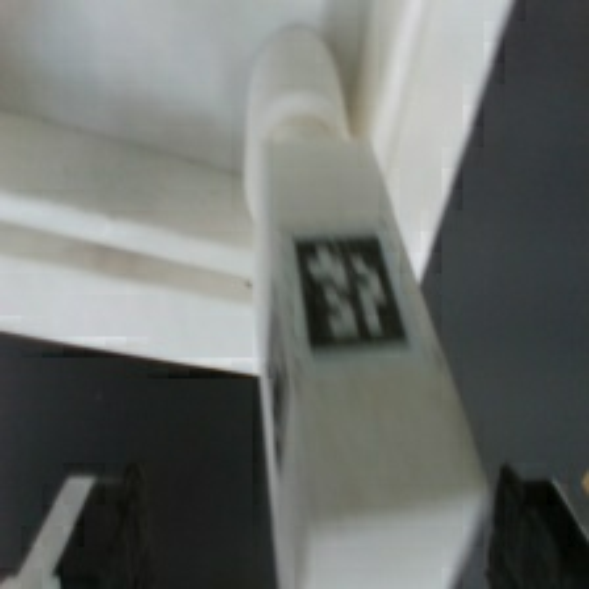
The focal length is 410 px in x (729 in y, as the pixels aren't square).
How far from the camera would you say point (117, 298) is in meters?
0.145

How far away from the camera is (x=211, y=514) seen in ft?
0.795

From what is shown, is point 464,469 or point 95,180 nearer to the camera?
point 464,469

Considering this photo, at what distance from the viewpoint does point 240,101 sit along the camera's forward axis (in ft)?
0.485

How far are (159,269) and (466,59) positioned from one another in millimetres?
104

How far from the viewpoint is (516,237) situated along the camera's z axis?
0.179 m

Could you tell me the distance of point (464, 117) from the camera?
0.405ft

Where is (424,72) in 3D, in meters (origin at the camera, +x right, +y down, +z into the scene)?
(0.036, -0.035, 0.117)

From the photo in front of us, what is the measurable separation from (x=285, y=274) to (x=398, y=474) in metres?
0.033

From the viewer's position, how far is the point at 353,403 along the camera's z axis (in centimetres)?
7.5

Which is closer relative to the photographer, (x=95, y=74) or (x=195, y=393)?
(x=95, y=74)

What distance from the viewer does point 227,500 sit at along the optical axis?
23.8cm

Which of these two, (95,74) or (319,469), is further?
(95,74)

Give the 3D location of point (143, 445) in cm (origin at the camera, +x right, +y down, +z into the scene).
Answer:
(-8.1, 4.6, 21.7)

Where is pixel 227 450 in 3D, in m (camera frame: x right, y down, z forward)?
(-0.038, 0.048, 0.222)

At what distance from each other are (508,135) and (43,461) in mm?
236

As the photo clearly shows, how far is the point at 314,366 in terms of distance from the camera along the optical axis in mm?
78

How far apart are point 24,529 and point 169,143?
0.576 ft

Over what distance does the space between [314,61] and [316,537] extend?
0.090m

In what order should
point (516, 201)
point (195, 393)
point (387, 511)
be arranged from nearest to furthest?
point (387, 511) → point (516, 201) → point (195, 393)

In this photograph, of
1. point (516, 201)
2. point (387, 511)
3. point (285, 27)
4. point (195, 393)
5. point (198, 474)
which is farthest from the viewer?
point (198, 474)

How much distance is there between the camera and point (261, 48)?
0.463ft

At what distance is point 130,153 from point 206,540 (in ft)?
0.500
